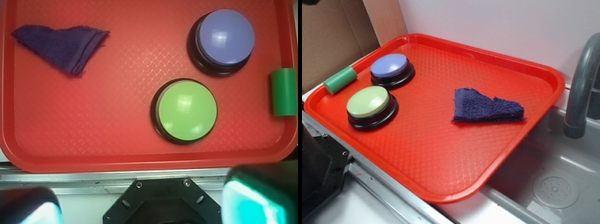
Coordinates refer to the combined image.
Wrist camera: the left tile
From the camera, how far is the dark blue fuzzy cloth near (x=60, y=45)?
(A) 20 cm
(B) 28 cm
B

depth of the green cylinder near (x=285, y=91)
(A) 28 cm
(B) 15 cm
A

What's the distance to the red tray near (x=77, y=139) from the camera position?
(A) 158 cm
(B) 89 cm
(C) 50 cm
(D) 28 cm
D

